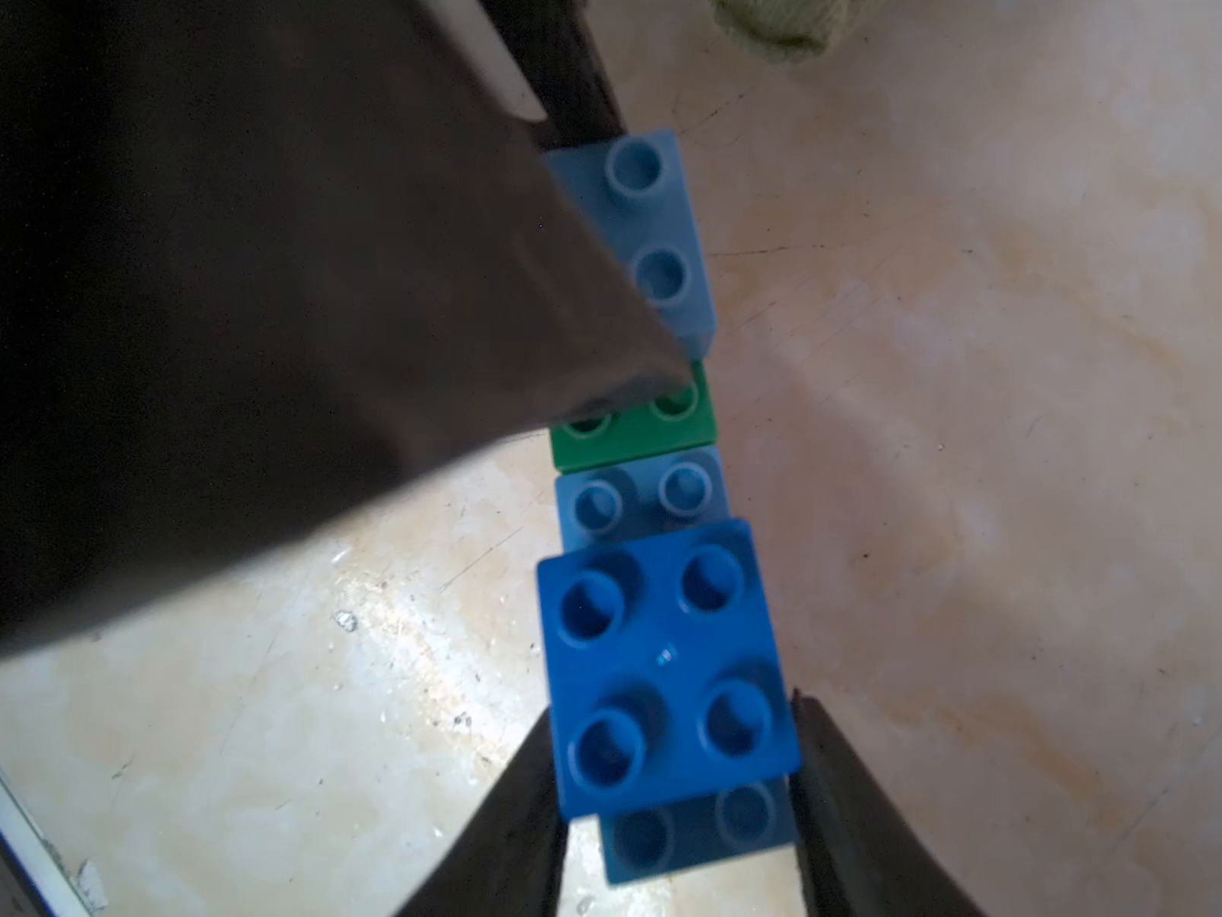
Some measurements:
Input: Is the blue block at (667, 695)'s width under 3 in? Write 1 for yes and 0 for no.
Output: 1
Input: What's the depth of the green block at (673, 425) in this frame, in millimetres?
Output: Around 100 mm.
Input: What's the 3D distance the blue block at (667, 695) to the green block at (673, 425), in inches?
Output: Around 1.8 in.
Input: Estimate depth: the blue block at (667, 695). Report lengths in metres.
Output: Around 0.078 m.
